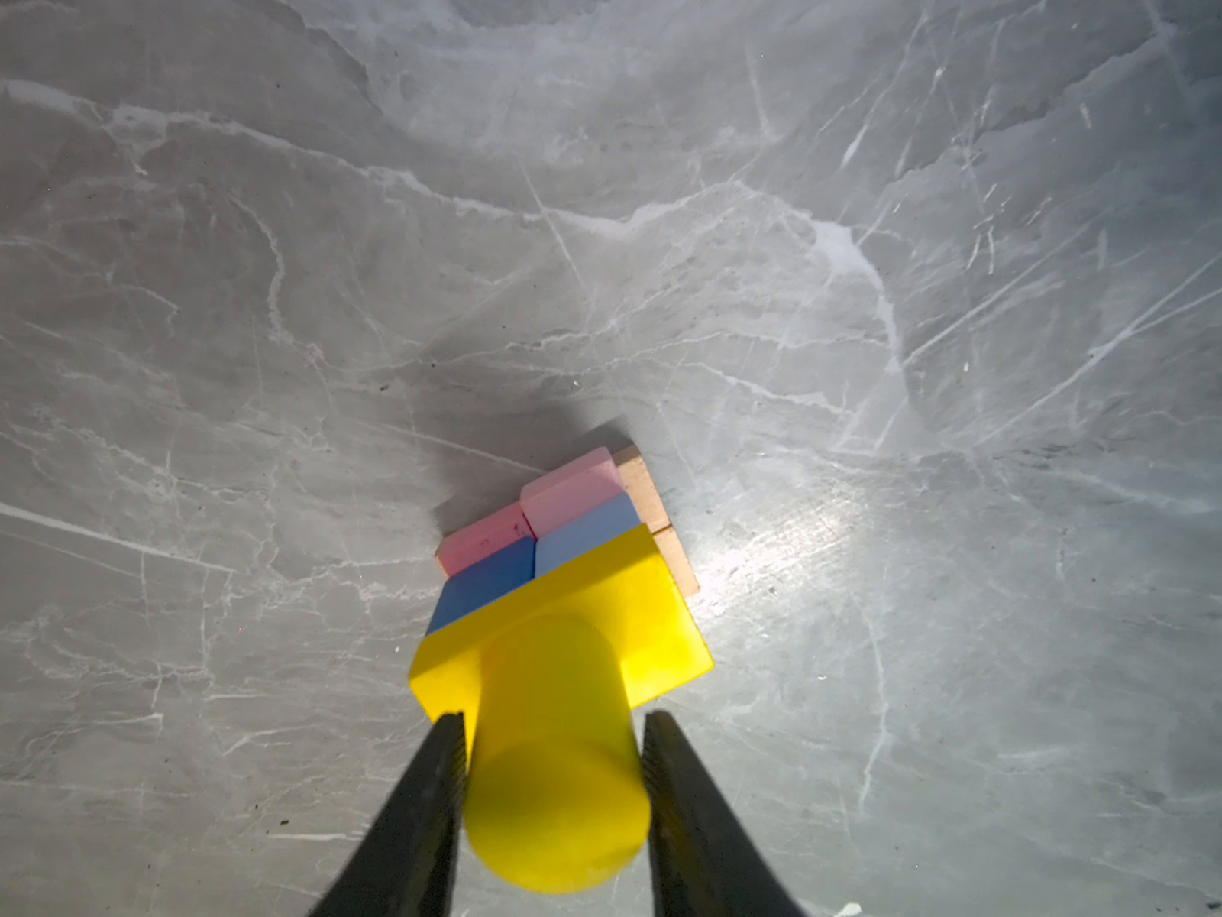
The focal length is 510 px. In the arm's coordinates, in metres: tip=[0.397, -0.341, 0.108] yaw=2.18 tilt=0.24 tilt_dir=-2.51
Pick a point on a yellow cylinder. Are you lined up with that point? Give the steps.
Yellow cylinder: pixel (555, 755)
Where the gripper would land: (550, 747)
Gap right in the image ≈ 0.001 m
Gap up in the image ≈ 0.012 m
Image right, in the arm's axes = (cos(yaw), sin(yaw)) = (cos(2.18), sin(2.18)) = (-0.572, 0.820)
Image up, in the arm's axes = (-sin(yaw), cos(yaw)) = (-0.820, -0.572)
Move = gap right × image right + gap up × image up = 0.001 × (-0.572, 0.820) + 0.012 × (-0.820, -0.572) = (-0.010, -0.006) m
Target = tip + move = (0.397, -0.341) + (-0.010, -0.006) = (0.387, -0.347) m
Length of the move = √((-0.010)² + (-0.006)²) = 0.012 m
Lined up (within 0.02 m)? 0.012 < 0.02, so yes
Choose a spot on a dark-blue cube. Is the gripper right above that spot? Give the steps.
Dark-blue cube: pixel (483, 583)
Where the gripper would land: (550, 747)
Gap right in the image ≈ -0.018 m
Gap up in the image ≈ 0.009 m
Image right, in the arm's axes = (cos(yaw), sin(yaw)) = (cos(2.18), sin(2.18)) = (-0.572, 0.820)
Image up, in the arm's axes = (-sin(yaw), cos(yaw)) = (-0.820, -0.572)
Move = gap right × image right + gap up × image up = -0.018 × (-0.572, 0.820) + 0.009 × (-0.820, -0.572) = (0.003, -0.020) m
Target = tip + move = (0.397, -0.341) + (0.003, -0.020) = (0.400, -0.361) m
Length of the move = √(0.003² + (-0.020)²) = 0.02022 m
Lined up (within 0.02 m)? 0.02022 ≥ 0.02, so no
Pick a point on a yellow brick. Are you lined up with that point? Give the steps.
Yellow brick: pixel (658, 612)
Where the gripper would land: (550, 747)
Gap right in the image ≈ 0.022 m
Gap up in the image ≈ 0.016 m
Image right, in the arm's axes = (cos(yaw), sin(yaw)) = (cos(2.18), sin(2.18)) = (-0.572, 0.820)
Image up, in the arm's axes = (-sin(yaw), cos(yaw)) = (-0.820, -0.572)
Move = gap right × image right + gap up × image up = 0.022 × (-0.572, 0.820) + 0.016 × (-0.820, -0.572) = (-0.026, 0.009) m
Target = tip + move = (0.397, -0.341) + (-0.026, 0.009) = (0.371, -0.332) m
Length of the move = √((-0.026)² + 0.009²) = 0.028 m
Lined up (within 0.02 m)? 0.028 ≥ 0.02, so no
